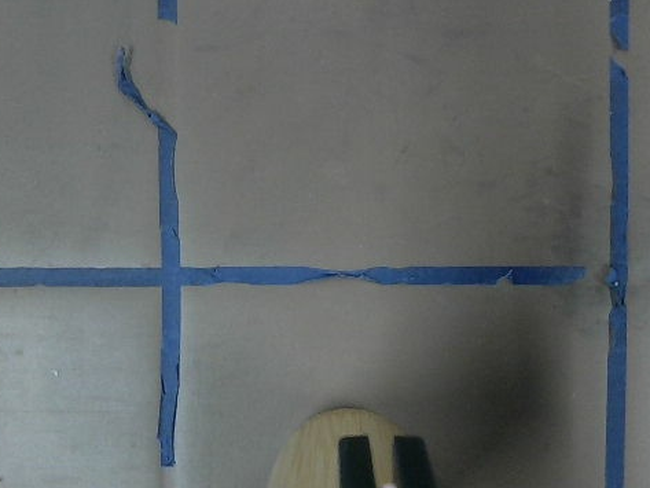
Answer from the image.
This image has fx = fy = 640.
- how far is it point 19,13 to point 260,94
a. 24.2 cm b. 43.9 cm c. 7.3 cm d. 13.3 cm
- d. 13.3 cm
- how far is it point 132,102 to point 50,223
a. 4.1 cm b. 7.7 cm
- b. 7.7 cm
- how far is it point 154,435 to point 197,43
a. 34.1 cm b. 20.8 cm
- b. 20.8 cm
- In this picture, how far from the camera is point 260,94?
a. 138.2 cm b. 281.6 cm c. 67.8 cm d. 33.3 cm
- d. 33.3 cm
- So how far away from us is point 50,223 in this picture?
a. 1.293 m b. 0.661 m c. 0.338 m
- c. 0.338 m
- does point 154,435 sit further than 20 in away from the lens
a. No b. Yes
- a. No
